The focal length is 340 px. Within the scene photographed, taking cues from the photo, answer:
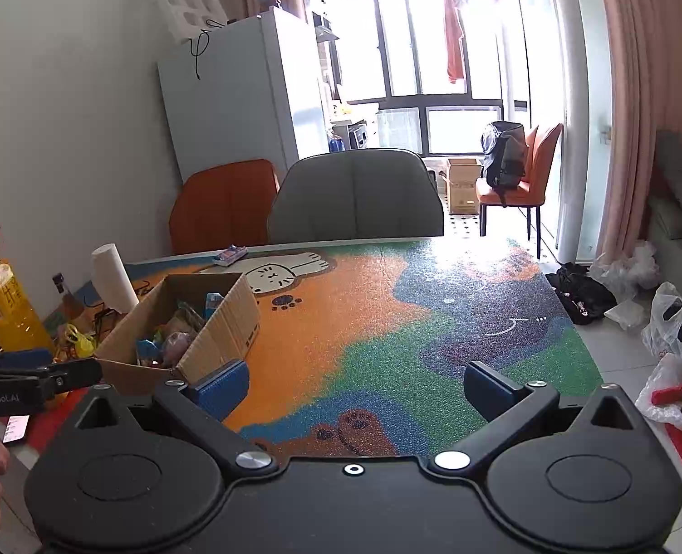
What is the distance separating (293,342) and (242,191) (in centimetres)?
76.8

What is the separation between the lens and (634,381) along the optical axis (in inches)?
37.78

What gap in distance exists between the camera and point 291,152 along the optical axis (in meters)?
1.098

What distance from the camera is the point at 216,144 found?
1.116 metres

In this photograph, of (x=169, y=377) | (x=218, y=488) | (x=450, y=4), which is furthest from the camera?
(x=450, y=4)

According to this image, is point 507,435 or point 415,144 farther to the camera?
point 415,144

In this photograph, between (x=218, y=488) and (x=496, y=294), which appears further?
(x=496, y=294)

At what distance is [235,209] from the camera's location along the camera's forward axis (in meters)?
1.103

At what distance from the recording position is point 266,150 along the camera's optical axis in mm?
1105

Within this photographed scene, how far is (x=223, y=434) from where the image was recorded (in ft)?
0.215

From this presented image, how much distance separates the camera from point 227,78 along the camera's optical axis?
981 mm

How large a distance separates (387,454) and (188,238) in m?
1.049

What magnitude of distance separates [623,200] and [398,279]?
161.1 cm

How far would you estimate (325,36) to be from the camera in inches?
79.70

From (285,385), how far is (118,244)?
0.923 meters

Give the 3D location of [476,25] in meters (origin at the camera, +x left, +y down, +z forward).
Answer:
(-1.165, -2.245, 2.208)

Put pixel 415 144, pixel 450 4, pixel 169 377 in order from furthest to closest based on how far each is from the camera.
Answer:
1. pixel 415 144
2. pixel 450 4
3. pixel 169 377

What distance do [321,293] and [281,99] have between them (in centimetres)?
78.0

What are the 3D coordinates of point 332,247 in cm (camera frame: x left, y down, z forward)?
(1.7, -6.3, 71.2)

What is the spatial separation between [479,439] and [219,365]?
1.166ft

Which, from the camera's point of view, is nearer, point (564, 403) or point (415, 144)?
point (564, 403)

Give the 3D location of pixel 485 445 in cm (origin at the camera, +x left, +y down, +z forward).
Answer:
(-3.0, 3.5, 6.0)

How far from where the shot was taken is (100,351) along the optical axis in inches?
13.33
